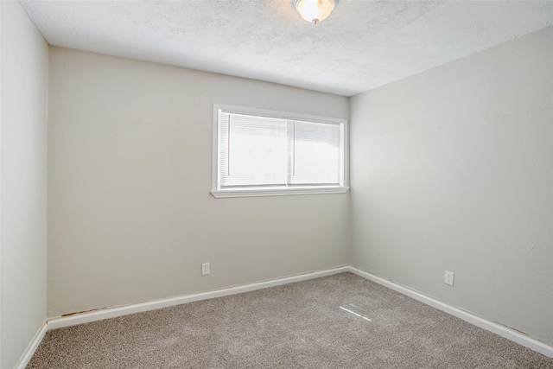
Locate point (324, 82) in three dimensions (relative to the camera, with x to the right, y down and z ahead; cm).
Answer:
(53, -112, 329)

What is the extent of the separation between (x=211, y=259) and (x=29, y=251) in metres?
1.45

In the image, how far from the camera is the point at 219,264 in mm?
3059

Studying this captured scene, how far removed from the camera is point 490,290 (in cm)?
244

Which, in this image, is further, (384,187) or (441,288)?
(384,187)

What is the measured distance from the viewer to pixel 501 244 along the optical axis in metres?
2.37

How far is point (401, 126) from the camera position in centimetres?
320

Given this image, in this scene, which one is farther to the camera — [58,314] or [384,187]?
[384,187]

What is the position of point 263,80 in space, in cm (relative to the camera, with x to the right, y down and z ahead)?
(-15, -112, 324)

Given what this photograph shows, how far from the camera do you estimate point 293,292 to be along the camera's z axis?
3.17 meters

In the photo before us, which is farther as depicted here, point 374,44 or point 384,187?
point 384,187

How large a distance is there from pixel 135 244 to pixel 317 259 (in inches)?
80.8

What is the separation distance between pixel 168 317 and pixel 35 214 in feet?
4.24

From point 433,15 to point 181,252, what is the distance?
275cm

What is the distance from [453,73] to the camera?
268 cm

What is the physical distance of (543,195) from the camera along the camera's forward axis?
83.6 inches

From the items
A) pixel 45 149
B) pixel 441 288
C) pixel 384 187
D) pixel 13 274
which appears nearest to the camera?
pixel 13 274

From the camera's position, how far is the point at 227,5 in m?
1.82

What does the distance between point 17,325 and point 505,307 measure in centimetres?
342

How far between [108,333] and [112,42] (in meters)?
2.25

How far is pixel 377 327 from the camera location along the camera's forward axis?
244 cm

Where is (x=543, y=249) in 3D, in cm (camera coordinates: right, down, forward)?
(190, 46, 213)

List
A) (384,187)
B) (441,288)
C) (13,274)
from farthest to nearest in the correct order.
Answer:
(384,187) > (441,288) > (13,274)
